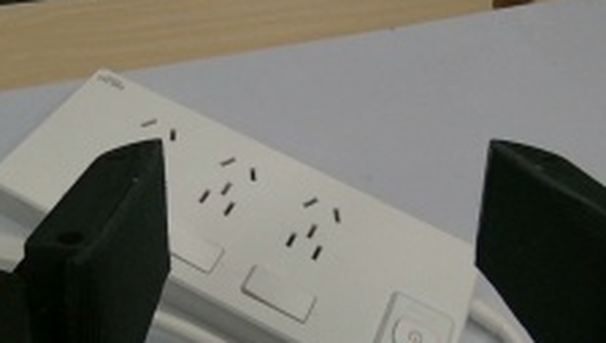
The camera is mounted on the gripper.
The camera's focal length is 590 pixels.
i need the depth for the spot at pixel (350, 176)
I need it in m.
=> 0.321 meters.
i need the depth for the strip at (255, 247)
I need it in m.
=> 0.255 meters.
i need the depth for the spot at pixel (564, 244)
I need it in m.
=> 0.086 meters.
